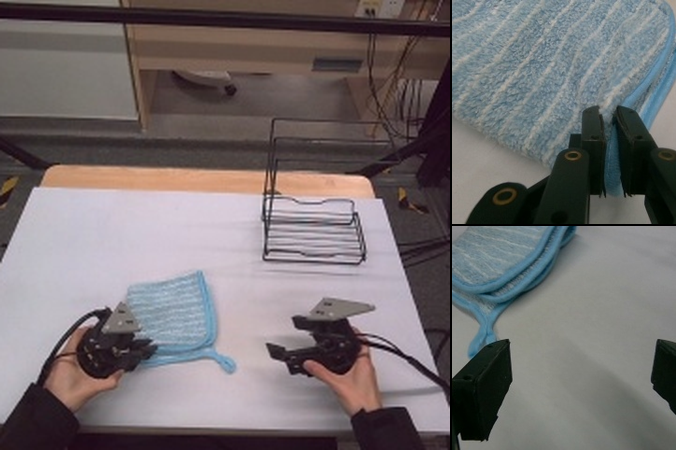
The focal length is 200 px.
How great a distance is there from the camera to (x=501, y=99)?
10.4 centimetres

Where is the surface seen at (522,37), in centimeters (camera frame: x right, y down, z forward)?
(-2.4, -4.3, 12.1)

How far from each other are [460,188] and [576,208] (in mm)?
94

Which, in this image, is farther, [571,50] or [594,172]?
[571,50]

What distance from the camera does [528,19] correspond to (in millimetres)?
127

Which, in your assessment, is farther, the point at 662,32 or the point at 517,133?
the point at 662,32

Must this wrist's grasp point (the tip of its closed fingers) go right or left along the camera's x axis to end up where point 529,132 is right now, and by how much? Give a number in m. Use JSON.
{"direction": "left", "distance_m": 0.039}

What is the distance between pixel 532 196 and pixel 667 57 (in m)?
0.114

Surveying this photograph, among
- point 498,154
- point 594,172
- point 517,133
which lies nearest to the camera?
point 594,172

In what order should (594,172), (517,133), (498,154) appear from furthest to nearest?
(498,154) → (517,133) → (594,172)

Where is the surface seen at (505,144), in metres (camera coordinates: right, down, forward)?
(-0.027, 0.015, 0.099)

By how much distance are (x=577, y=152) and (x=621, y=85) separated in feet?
0.158

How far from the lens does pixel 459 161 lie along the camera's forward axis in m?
0.126

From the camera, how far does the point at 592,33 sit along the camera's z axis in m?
0.122

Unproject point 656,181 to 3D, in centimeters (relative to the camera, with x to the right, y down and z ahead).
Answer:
(2.8, 2.1, 5.7)

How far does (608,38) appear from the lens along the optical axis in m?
0.119

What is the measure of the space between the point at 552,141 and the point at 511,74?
4.2 centimetres

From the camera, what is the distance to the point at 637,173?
0.225ft

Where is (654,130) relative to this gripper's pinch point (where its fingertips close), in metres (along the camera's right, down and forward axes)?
(0.032, 0.004, 0.006)

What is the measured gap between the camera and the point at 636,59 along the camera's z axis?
0.362 ft

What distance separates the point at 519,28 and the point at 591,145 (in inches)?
3.46

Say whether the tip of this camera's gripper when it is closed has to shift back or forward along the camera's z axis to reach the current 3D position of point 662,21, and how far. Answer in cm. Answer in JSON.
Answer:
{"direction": "forward", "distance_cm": 2.0}

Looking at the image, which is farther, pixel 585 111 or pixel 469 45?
pixel 469 45

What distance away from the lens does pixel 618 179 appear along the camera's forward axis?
0.310ft

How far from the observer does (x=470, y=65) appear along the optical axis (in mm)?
112

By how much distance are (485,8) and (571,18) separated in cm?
5.7

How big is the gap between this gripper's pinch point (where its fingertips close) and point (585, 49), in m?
0.045
